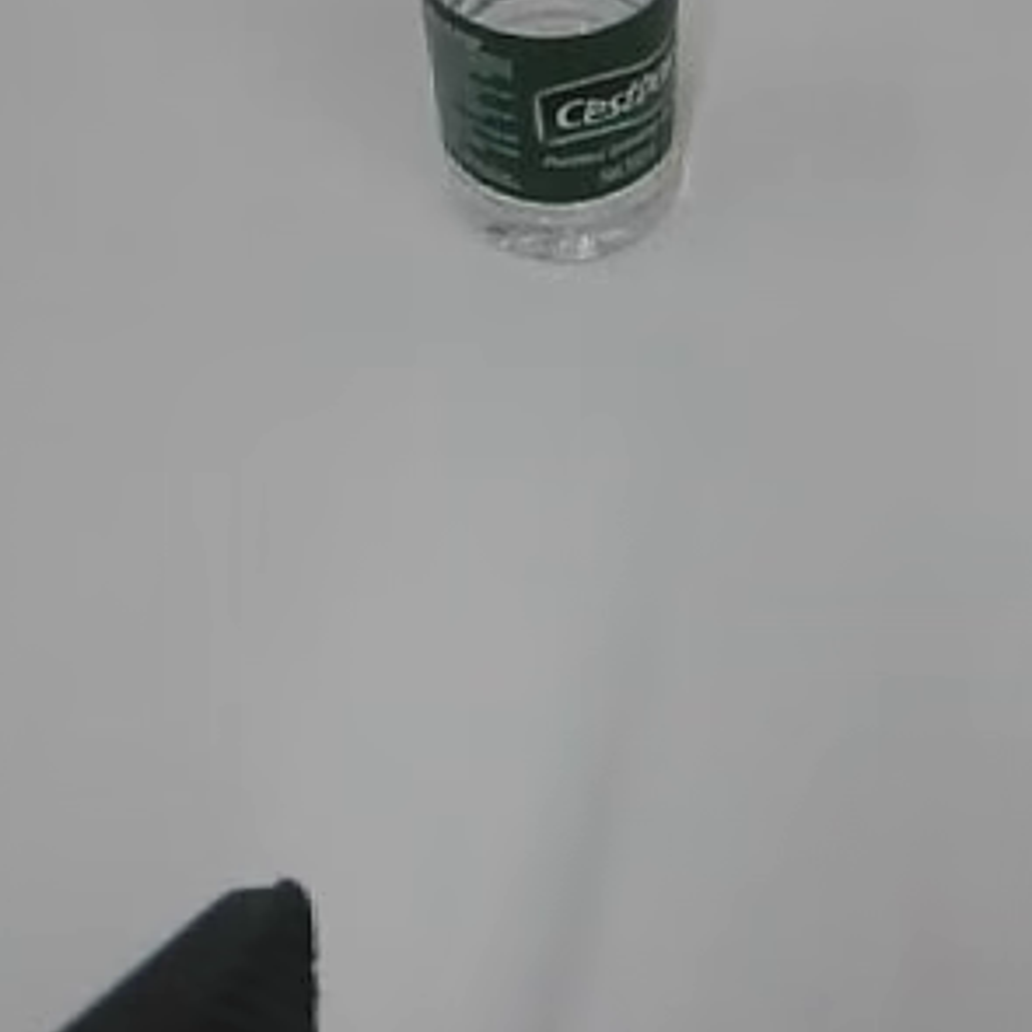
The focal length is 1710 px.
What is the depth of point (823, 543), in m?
0.410
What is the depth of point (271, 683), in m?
0.384
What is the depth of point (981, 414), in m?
0.431
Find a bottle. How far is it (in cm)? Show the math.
Location: (547, 64)
Opposite edges: (425, 36), (683, 24)
Apparent span = sqrt((683 - 425)^2 + (36 - 24)^2) = 258 px
Real span ≈ 6.0 cm
Depth = focal length * real span / apparent span = 1710 * 6.0 / 258 = 39.8 cm
